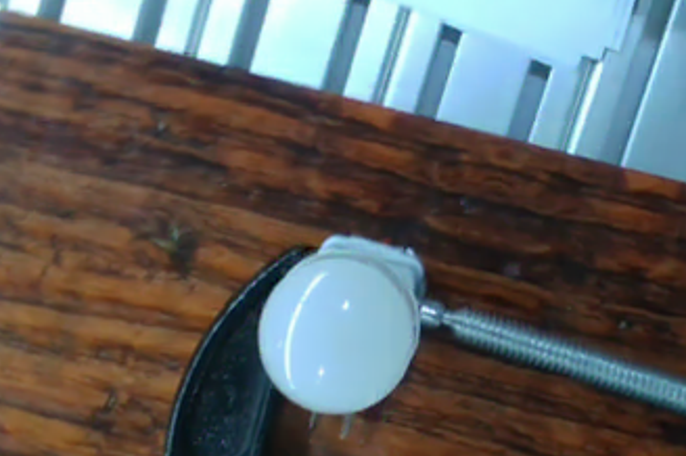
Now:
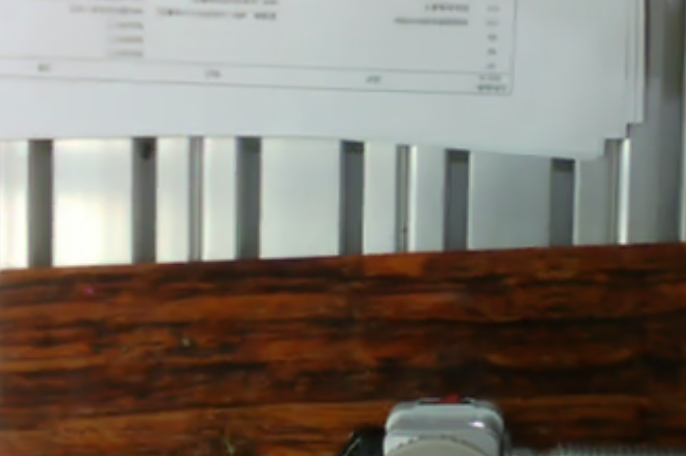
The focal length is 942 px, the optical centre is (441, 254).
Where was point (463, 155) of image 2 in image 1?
[455, 34]
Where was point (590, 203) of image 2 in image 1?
[553, 109]
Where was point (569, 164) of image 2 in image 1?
[546, 69]
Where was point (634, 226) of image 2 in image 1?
[585, 140]
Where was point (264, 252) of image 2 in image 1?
[254, 67]
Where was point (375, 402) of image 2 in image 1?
[315, 229]
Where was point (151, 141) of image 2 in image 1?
out of view
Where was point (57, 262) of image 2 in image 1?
[64, 19]
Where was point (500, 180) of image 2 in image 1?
[482, 66]
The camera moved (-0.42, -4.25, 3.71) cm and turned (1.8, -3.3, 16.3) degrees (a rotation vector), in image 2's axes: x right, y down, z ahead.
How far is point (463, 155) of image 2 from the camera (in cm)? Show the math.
Match in image 1: (455, 34)
Lens distortion: small
With the camera's turn undone = (455, 34) rotated by (-1.8, 3.3, -16.3) degrees = (451, 62)
Shift in y = 62 - 155 = -93 px
Pixels from centre = 62 - 254 = -192 px
Depth = (focal length * move down - pixels from centre * move ahead) / shift = (942 * (-4.25) - (-192) * 3.71) / (-93) = (-4003.5 - (-712.32)) / (-93) = -3291.18 / (-93) = 35.4 cm
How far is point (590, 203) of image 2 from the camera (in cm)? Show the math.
Match in image 1: (553, 109)
Lens distortion: small
With the camera's turn undone = (553, 109) rotated by (-1.8, 3.3, -16.3) degrees = (566, 105)
Shift in y = 105 - 203 = -98 px
Pixels from centre = 105 - 254 = -149 px
Depth = (focal length * move down - pixels from centre * move ahead) / shift = (942 * (-4.25) - (-149) * 3.71) / (-98) = (-4003.5 - (-552.79)) / (-98) = -3450.71 / (-98) = 35.2 cm
